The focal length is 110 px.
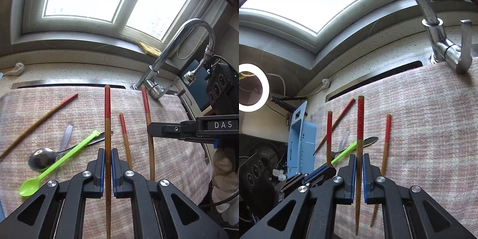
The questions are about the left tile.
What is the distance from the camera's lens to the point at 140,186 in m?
0.065

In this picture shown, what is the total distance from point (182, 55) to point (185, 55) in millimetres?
25

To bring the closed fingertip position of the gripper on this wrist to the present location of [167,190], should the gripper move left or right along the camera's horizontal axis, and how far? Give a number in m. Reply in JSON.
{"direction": "right", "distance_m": 0.047}

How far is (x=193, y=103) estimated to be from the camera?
1.608ft

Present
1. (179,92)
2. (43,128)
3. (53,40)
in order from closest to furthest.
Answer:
(43,128)
(53,40)
(179,92)

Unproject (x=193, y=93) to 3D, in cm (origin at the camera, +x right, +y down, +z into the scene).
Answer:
(39.6, -13.5, 49.6)

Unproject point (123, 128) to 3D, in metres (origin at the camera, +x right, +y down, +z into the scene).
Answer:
(0.008, 0.018, 0.223)

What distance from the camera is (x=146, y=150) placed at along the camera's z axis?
0.223 metres

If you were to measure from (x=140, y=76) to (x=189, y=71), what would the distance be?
0.326m

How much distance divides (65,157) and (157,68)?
31.3 centimetres

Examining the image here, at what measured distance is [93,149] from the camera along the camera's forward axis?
0.184 meters

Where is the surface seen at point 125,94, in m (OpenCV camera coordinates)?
(0.017, -0.065, 0.285)

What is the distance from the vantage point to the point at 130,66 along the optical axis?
1.411 feet

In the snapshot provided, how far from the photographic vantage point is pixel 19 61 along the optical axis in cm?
22.1

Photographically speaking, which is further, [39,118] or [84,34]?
[84,34]

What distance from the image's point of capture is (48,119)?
17.4 cm

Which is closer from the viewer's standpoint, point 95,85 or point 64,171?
point 64,171

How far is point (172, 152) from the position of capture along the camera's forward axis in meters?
0.248

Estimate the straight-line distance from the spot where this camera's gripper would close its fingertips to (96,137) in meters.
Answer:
0.070

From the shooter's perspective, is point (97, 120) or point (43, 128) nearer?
point (43, 128)

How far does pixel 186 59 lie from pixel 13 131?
757mm

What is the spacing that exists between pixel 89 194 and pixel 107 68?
402 millimetres

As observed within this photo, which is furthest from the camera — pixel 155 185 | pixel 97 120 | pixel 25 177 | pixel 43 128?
pixel 97 120

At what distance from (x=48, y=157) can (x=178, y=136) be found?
17.7cm

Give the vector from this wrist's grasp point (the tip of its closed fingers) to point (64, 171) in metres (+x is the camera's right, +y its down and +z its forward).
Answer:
(-0.069, 0.041, 0.016)

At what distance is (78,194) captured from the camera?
0.054 m

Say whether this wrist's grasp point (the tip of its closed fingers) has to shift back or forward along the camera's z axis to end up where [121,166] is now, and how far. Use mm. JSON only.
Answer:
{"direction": "back", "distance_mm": 38}
